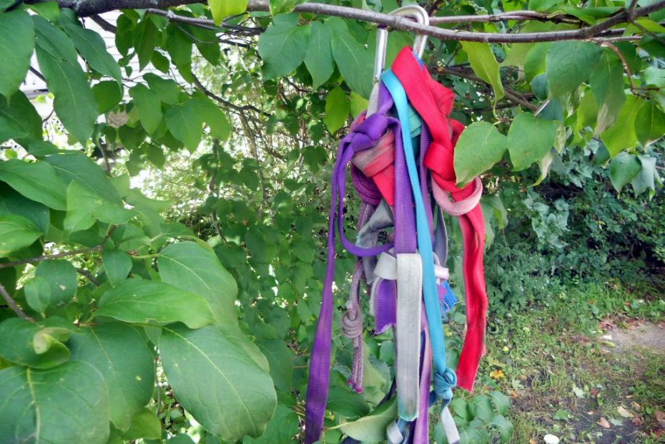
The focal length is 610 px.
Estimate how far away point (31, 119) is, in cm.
50.8
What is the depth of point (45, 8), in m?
0.47
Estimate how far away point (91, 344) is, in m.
0.35
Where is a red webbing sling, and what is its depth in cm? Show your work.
Location: (444, 177)
Edges: (407, 48), (473, 386)
Size in pixels = √((473 - 407)² + (386 - 48)²) = 344 px
True size ≈ 29.8 cm
Distance from the camera = focal length · true size / size in pixels = 610 · 29.8 / 344 = 52.8 cm
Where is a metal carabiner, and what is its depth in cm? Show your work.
Location: (383, 36)
Edges: (374, 81), (423, 8)
Size in pixels = √((423 - 374)² + (81 - 8)²) = 88 px
True size ≈ 7.5 cm
Distance from the camera = focal length · true size / size in pixels = 610 · 7.5 / 88 = 52.0 cm
